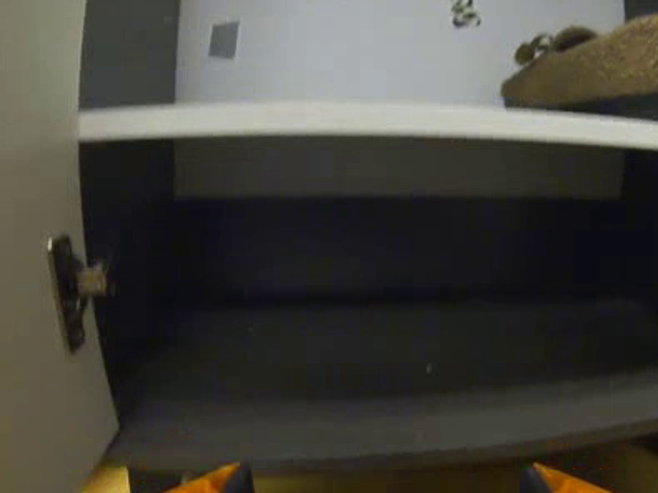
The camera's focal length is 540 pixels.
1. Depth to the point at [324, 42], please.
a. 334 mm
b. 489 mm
b.
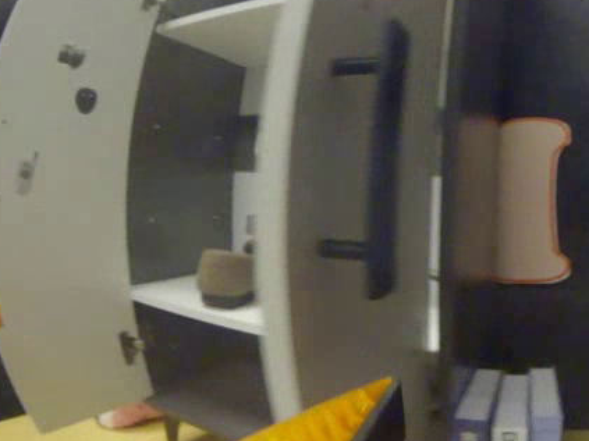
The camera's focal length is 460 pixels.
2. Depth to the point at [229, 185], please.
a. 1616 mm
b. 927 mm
b.
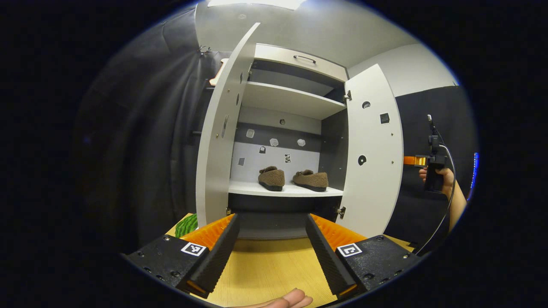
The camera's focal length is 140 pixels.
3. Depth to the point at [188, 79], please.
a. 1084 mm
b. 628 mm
b.
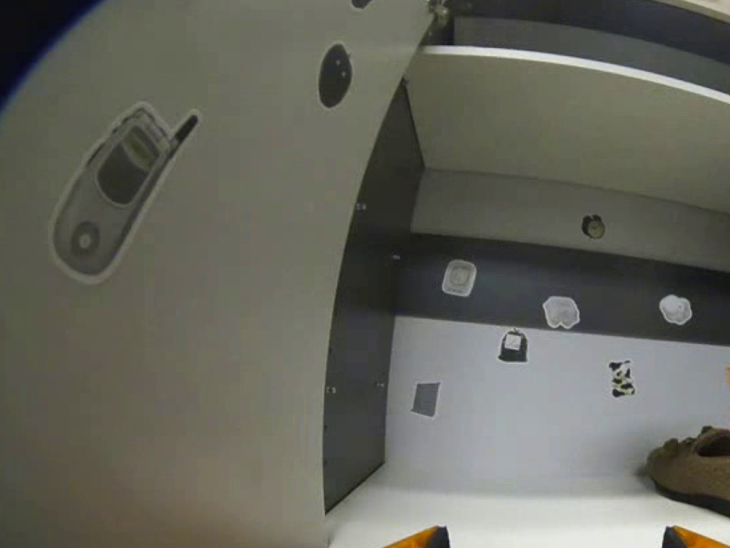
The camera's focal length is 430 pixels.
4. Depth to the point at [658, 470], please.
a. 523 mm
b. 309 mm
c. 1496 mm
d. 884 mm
b.
